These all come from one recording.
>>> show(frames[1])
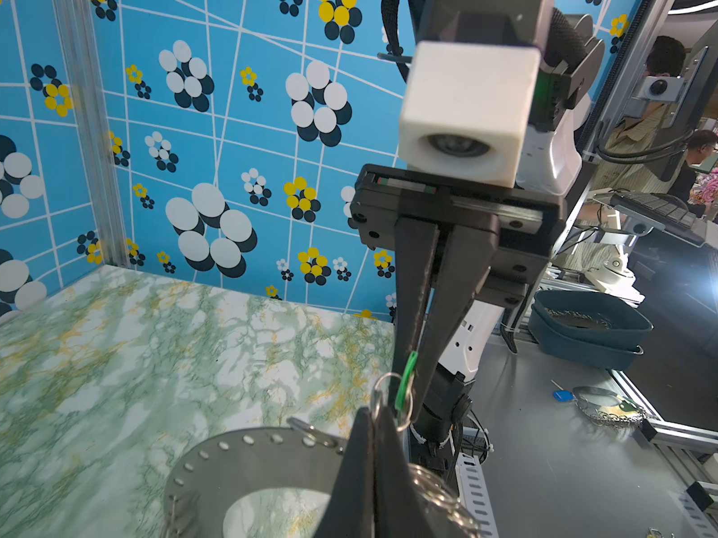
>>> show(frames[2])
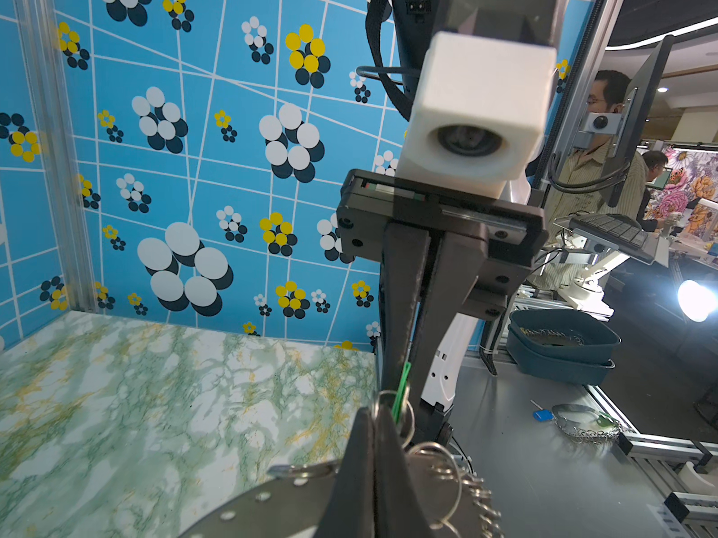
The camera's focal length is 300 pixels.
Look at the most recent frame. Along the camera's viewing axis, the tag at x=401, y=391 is 11.7 centimeters out.
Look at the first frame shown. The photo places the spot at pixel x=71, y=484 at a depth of 38.6 centimeters.
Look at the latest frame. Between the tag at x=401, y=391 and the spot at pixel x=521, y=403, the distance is 72.9 centimeters.
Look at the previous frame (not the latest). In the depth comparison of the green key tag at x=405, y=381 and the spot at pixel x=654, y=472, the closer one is the green key tag at x=405, y=381.
